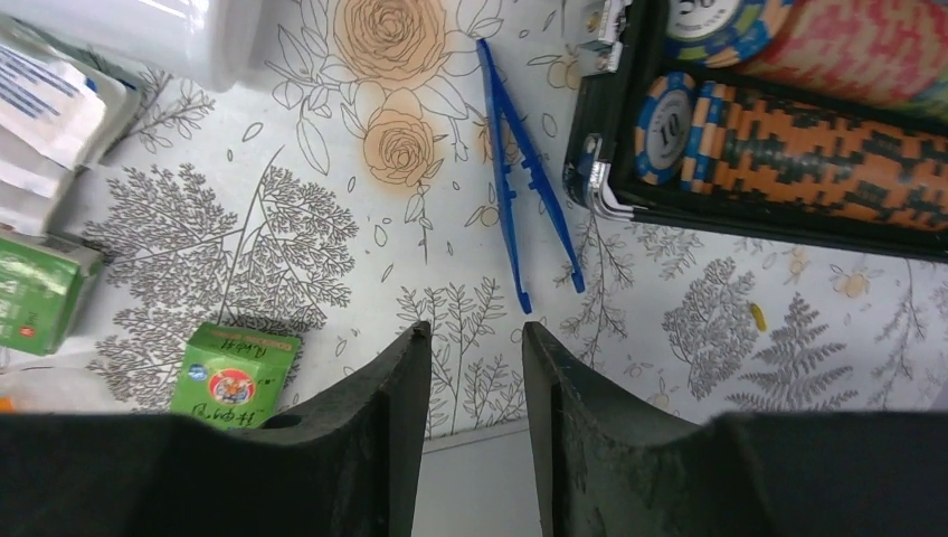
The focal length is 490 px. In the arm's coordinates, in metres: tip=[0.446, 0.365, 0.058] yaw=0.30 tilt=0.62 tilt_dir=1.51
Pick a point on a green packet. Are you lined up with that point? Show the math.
Green packet: pixel (238, 358)
Spot straight below the gripper: (445, 280)
Gap right in the image ≈ -0.077 m
Gap up in the image ≈ -0.016 m
Image right, in the arm's axes = (cos(yaw), sin(yaw)) = (cos(0.30), sin(0.30)) = (0.955, 0.296)
Image up, in the arm's axes = (-sin(yaw), cos(yaw)) = (-0.296, 0.955)
Move = gap right × image right + gap up × image up = -0.077 × (0.955, 0.296) + (-0.016) × (-0.296, 0.955) = (-0.069, -0.038) m
New position = tip + move = (0.446, 0.365) + (-0.069, -0.038) = (0.377, 0.327) m
Distance to move = √((-0.069)² + (-0.038)²) = 0.079 m
Lined up (within 0.02 m)? 0.079 ≥ 0.02, so no
